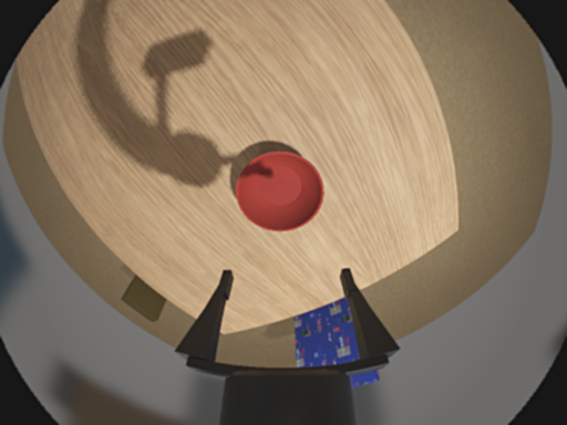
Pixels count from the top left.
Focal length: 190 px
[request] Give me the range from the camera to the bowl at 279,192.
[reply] Maybe 24.4 centimeters.
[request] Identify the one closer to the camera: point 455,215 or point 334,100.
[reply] It's point 334,100.
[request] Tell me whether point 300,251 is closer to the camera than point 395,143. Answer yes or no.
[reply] no
